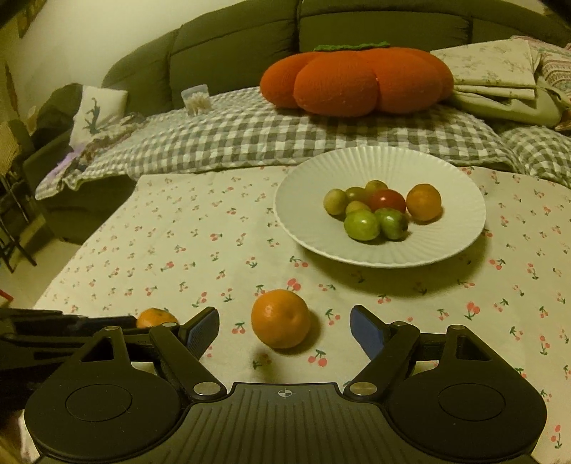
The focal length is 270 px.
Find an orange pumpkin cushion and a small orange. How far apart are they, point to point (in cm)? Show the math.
Orange pumpkin cushion: at (395, 81), depth ≈ 30.1 cm
Small orange: at (280, 313), depth ≈ 17.2 cm
Difference in the image plane ≈ 31.9 cm
Depth difference = 30.1 − 17.2 = 12.9 cm
Straight-line distance = √(difference in the image plane² + depth difference²) = √(31.9² + 12.9²) = 34.4 cm
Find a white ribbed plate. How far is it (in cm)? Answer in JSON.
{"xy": [298, 202], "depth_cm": 26.9}
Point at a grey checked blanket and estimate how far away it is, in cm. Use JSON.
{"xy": [244, 131], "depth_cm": 41.9}
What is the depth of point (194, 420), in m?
0.045
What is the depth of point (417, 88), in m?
0.300
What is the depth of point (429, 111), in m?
0.366
